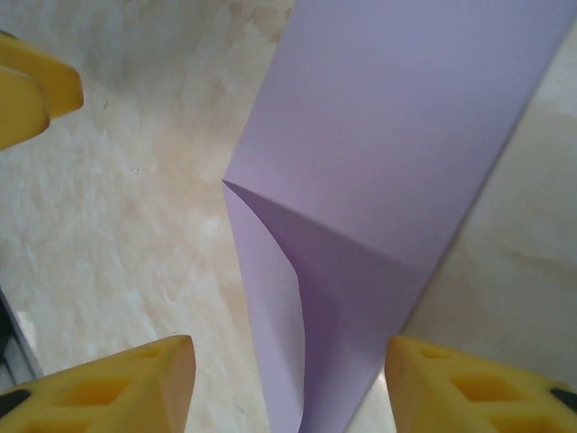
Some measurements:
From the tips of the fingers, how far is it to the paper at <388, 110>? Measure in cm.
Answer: My estimate: 8.6 cm.
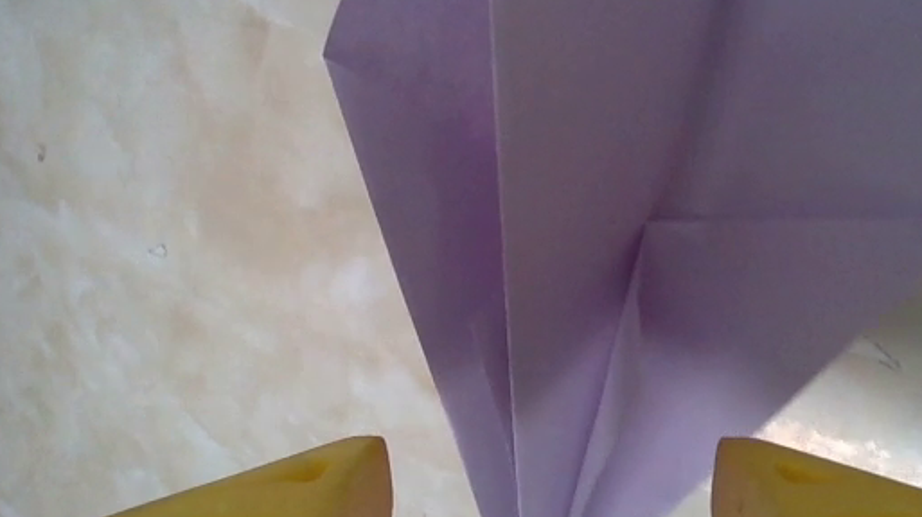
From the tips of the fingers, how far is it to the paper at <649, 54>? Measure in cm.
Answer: My estimate: 6.5 cm.
